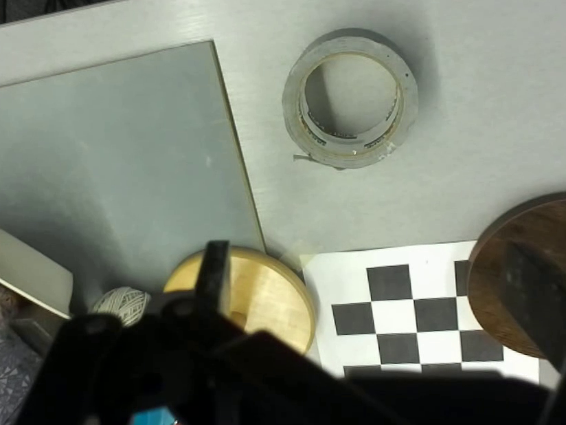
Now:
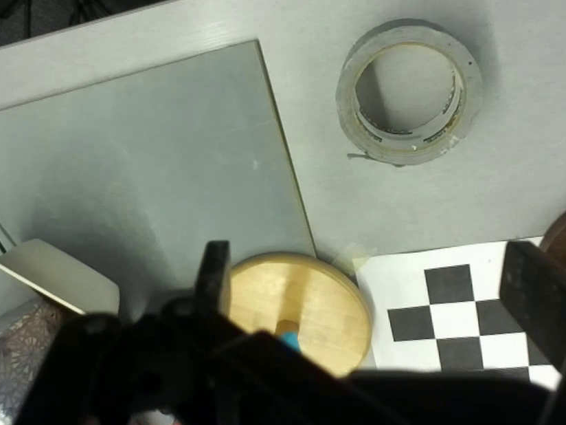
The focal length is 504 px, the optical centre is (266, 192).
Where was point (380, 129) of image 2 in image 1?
[327, 133]
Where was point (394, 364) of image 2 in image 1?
[337, 357]
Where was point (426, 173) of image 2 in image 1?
[370, 176]
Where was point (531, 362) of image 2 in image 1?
[464, 359]
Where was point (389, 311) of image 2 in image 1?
[333, 306]
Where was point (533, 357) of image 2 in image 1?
[467, 353]
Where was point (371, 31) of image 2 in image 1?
[319, 38]
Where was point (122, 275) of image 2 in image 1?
[76, 263]
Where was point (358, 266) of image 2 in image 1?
[305, 262]
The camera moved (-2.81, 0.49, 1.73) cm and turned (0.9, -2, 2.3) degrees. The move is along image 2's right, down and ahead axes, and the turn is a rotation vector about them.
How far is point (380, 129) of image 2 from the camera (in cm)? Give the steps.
Match in image 1: (327, 133)
Lens distortion: small
With the camera's turn undone = (327, 133) rotated by (-0.9, 2, -2.3) degrees = (343, 138)
Shift in x = 343 − 380 = -37 px
Pixels from centre = 343 − 266 = 77 px
Depth = (focal length × move right − pixels from centre × move ahead) ÷ shift = (504 × (-2.81) − 77 × 1.73) ÷ (-37) = (-1416.24 − 133.21) ÷ (-37) = -1549.45 ÷ (-37) = 41.9 cm
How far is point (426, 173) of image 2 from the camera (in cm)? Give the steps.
Match in image 1: (370, 176)
Lens distortion: small
With the camera's turn undone = (370, 176) rotated by (-0.9, 2, -2.3) degrees = (388, 179)
Shift in x = 388 − 426 = -38 px
Pixels from centre = 388 − 266 = 122 px
Depth = (focal length × move right − pixels from centre × move ahead) ÷ shift = (504 × (-2.81) − 122 × 1.73) ÷ (-38) = (-1416.24 − 211.06) ÷ (-38) = -1627.3 ÷ (-38) = 42.8 cm
